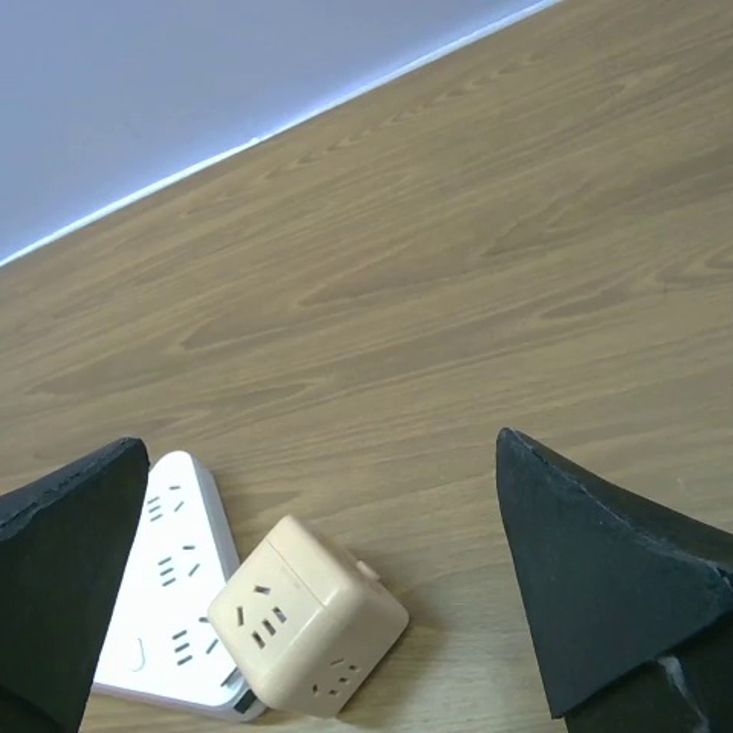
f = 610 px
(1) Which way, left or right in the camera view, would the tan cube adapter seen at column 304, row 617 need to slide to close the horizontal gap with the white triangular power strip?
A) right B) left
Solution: B) left
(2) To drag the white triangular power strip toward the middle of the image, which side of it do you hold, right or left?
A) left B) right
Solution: B) right
